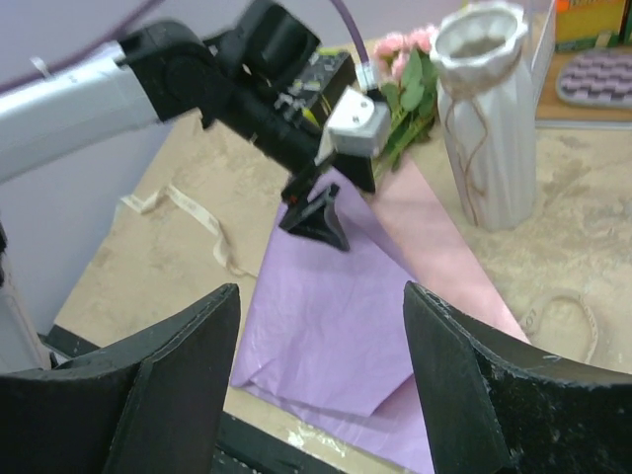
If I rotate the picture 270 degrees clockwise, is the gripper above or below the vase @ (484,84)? below
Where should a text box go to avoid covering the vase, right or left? left
